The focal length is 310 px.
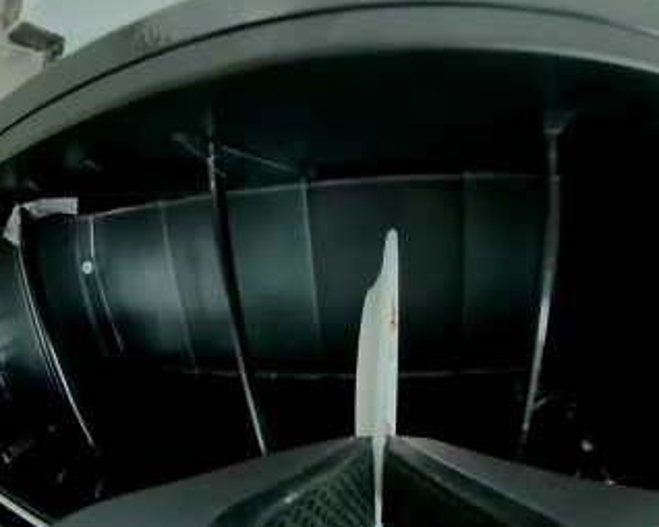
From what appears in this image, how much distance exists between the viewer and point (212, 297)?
1.360ft

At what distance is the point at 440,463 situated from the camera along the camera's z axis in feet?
0.231

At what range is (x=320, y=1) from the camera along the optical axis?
9.3cm

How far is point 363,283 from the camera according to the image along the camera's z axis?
360mm

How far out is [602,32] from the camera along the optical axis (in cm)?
7.5

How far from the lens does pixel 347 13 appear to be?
9.5cm

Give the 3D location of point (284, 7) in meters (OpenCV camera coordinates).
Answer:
(-0.018, -0.091, 0.097)

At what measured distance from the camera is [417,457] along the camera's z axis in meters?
0.078

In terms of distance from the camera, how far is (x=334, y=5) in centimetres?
9.4

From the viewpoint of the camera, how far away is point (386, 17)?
0.094 meters
